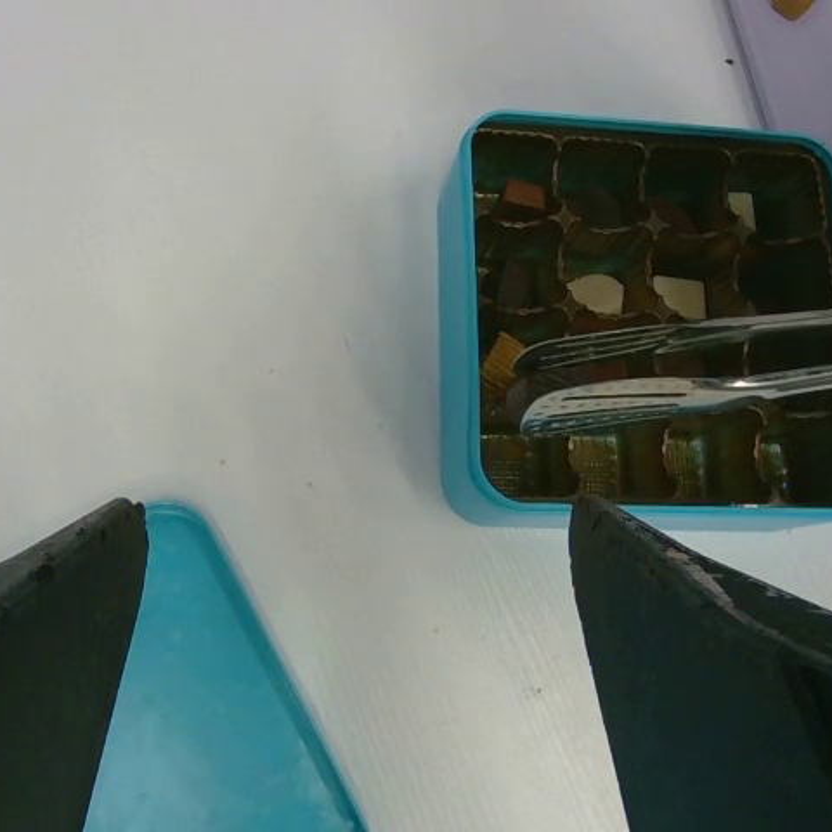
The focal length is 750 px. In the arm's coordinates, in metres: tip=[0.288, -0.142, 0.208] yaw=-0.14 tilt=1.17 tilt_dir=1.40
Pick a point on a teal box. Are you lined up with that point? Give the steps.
Teal box: pixel (773, 467)
Spot straight below the gripper: (329, 581)
Offset right in the picture ≈ 0.201 m
Offset up in the picture ≈ 0.048 m
Picture right, in the arm's axes = (cos(yaw), sin(yaw)) = (cos(-0.14), sin(-0.14)) = (0.990, -0.140)
Picture up, in the arm's axes = (-sin(yaw), cos(yaw)) = (0.140, 0.990)
Move = offset right · picture right + offset up · picture up = 0.201 · (0.990, -0.140) + 0.048 · (0.140, 0.990) = (0.206, 0.019) m
Goal = tip + move = (0.288, -0.142) + (0.206, 0.019) = (0.494, -0.123) m
Length of the move = √(0.206² + 0.019²) = 0.207 m
Lined up (within 0.02 m)? 0.207 ≥ 0.02, so no
